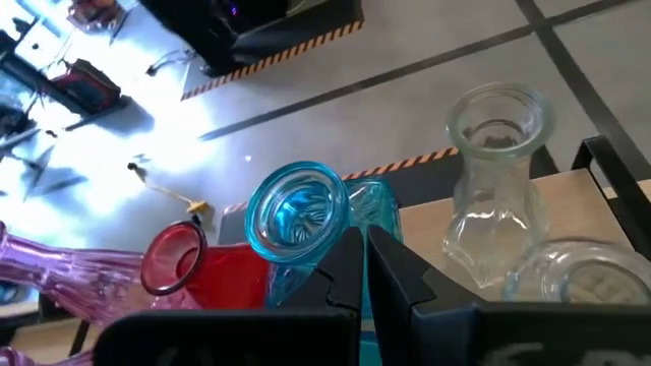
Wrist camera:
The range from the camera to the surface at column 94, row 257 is 22.5 centimeters.
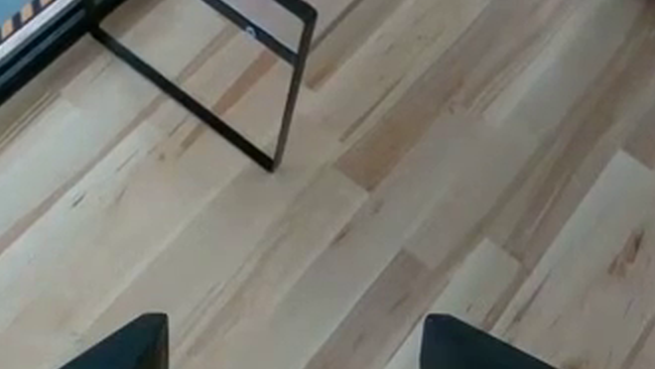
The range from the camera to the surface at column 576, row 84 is 59.9 centimeters.
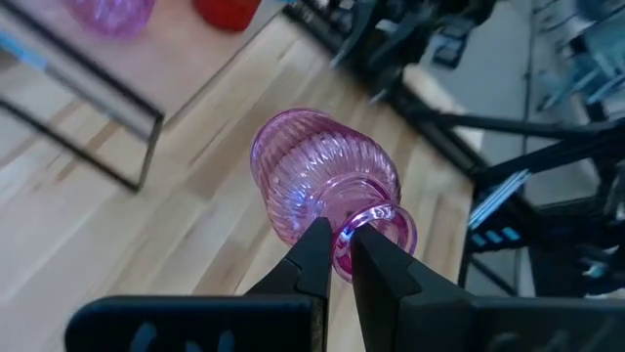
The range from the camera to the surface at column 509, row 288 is 212.0 centimeters.
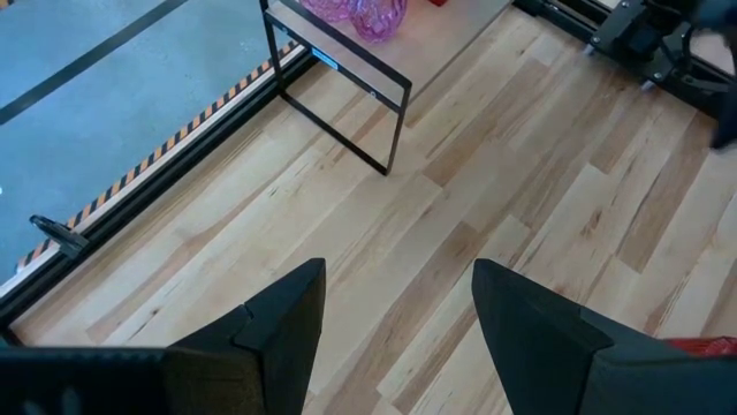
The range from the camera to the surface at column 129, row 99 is 153.7 centimeters.
